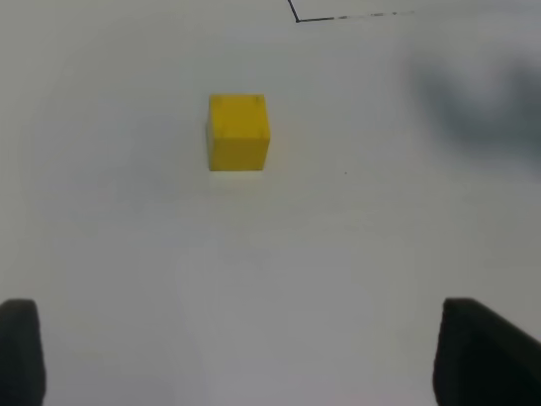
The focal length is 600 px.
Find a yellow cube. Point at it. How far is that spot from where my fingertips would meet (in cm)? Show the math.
Where the fingertips would meet: pixel (246, 318), depth ≈ 12.4 cm
Yellow cube: pixel (237, 132), depth ≈ 41.2 cm
Forward = object depth - fingertip depth = 41.2 - 12.4 = 28.8 cm
Right of the fingertips ≈ 0.2 cm
Down from the fingertips ≈ -5.8 cm
Total distance = √(forward² + right² + down²) = √(28.8² + 0.2² + (-5.8)²) = 29.4 cm
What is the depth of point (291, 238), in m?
0.412
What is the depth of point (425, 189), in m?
0.445
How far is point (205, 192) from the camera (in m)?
0.430
